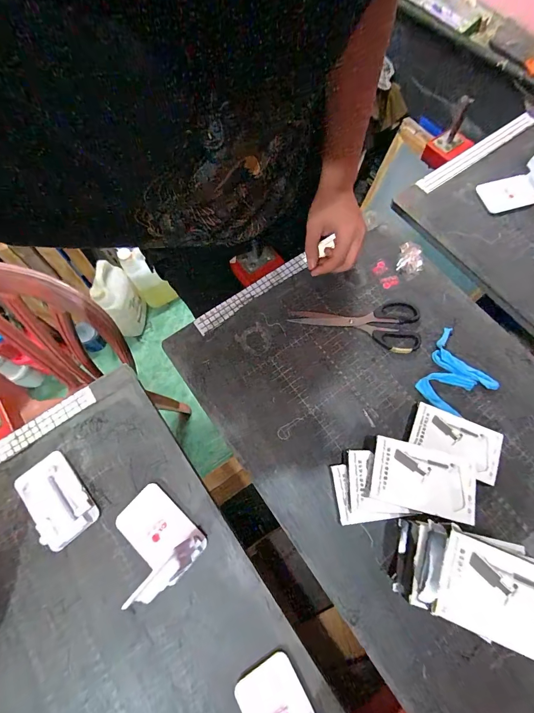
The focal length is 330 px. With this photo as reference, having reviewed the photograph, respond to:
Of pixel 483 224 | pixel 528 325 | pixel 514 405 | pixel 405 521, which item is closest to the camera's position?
pixel 405 521

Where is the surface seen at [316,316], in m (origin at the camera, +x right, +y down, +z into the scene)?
(0.080, -0.065, 0.532)

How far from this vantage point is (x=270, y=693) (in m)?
0.363

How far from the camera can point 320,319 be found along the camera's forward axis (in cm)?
52.9

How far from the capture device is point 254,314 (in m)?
0.534

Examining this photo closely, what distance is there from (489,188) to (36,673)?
3.353ft

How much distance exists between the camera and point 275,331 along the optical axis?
523 millimetres

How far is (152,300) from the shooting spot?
146.3 centimetres

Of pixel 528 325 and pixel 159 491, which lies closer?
pixel 159 491

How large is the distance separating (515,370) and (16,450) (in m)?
0.716

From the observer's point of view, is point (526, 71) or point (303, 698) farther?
point (526, 71)

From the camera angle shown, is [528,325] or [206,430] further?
[206,430]

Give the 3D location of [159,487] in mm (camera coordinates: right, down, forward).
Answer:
(-141, 172, 443)

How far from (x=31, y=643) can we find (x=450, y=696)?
47.3 centimetres

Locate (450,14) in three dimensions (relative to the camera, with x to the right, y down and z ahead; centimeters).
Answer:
(60.9, -113.2, 108.0)

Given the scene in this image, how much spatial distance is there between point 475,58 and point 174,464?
147.7 cm

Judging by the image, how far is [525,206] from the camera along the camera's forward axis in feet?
1.985

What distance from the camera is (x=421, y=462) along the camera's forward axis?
0.369 m

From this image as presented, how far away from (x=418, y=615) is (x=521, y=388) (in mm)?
324

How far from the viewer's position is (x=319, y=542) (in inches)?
16.32

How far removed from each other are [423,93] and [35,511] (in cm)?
167.6

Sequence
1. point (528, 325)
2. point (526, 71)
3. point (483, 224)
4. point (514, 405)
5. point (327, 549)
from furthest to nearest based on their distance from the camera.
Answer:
point (526, 71) > point (483, 224) > point (528, 325) > point (514, 405) > point (327, 549)

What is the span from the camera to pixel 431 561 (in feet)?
0.976
